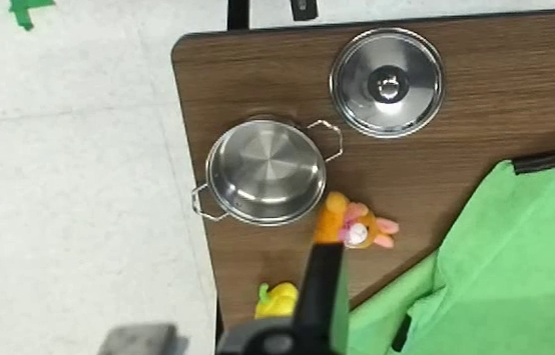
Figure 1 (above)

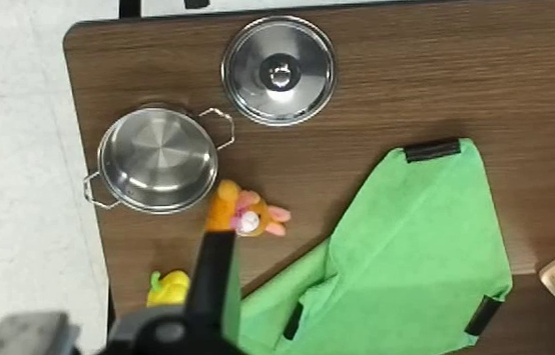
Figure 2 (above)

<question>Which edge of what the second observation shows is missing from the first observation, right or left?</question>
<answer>Right</answer>
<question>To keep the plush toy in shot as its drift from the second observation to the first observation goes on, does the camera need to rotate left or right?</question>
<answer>Right</answer>
